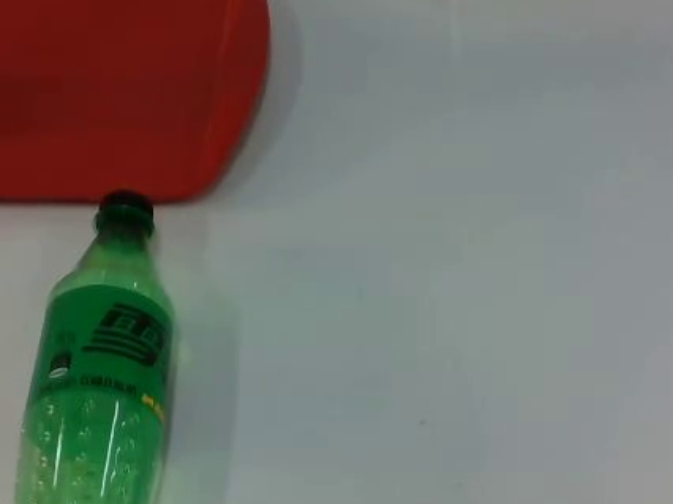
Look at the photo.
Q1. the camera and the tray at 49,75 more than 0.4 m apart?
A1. Yes.

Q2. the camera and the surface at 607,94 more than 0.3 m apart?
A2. Yes.

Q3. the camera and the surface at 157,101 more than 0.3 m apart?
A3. Yes.

